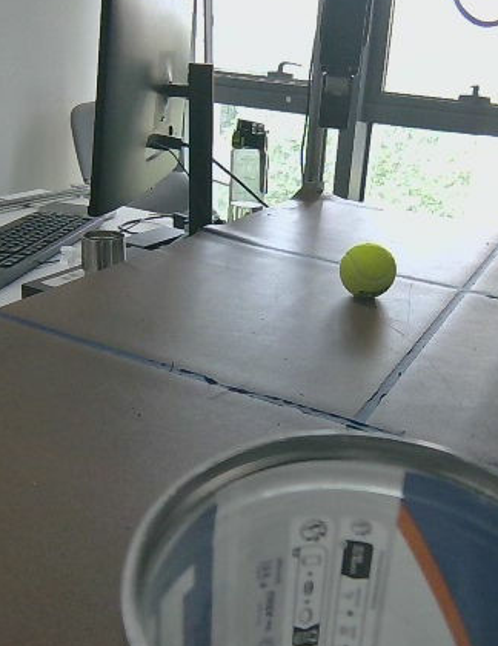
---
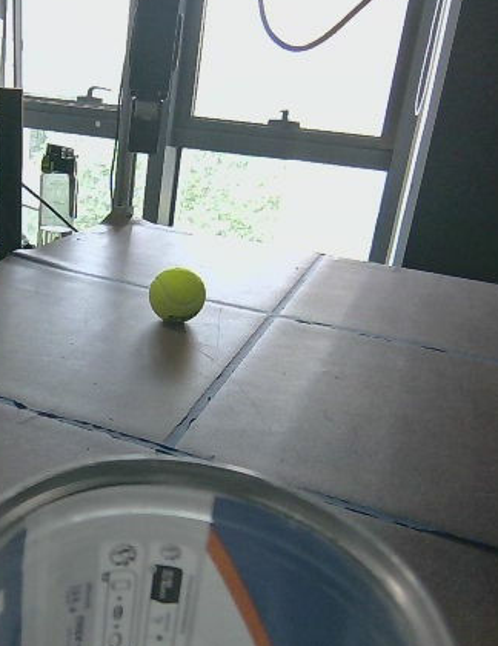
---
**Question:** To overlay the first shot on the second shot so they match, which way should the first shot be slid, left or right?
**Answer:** left

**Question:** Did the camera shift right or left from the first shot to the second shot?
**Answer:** right

